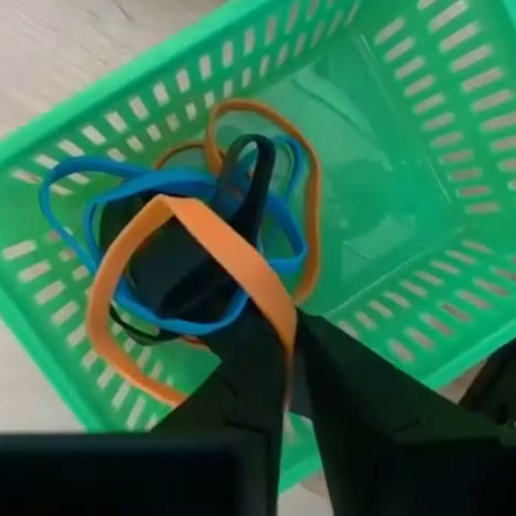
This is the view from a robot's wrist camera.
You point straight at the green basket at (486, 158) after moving 0.07 m right and 0.03 m up.
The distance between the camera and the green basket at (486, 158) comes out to 0.15 m.
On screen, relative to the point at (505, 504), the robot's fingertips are higher.
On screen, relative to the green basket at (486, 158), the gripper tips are lower.
